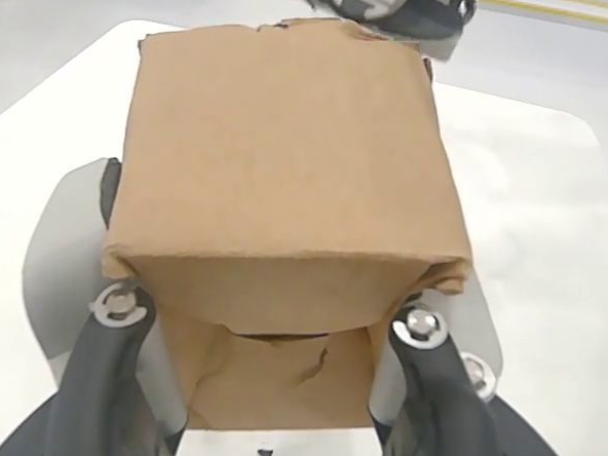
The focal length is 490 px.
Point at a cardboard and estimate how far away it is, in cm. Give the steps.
Position in the image: (286, 198)
Edge pixels: (108, 231), (461, 217)
Apparent size = sqrt((461 - 108)^2 + (231 - 217)^2) = 353 px
Actual size ≈ 6.8 cm
Depth = focal length * actual size / apparent size = 490 * 6.8 / 353 = 9.4 cm
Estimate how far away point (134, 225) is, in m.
0.09
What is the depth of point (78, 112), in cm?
47.1
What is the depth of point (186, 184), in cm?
9.7
